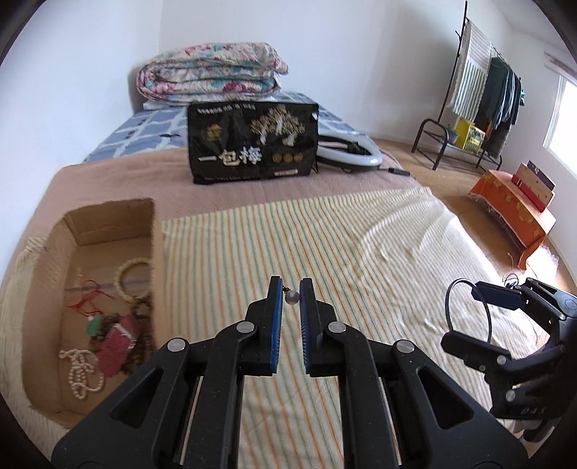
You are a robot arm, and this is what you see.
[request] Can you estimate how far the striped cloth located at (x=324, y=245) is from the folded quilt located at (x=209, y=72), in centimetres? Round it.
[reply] Approximately 100 cm.
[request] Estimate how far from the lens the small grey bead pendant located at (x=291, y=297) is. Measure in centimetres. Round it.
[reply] 12 cm.
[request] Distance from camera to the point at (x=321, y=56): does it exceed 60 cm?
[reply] yep
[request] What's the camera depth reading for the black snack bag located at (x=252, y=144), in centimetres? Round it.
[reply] I'd estimate 37 cm.
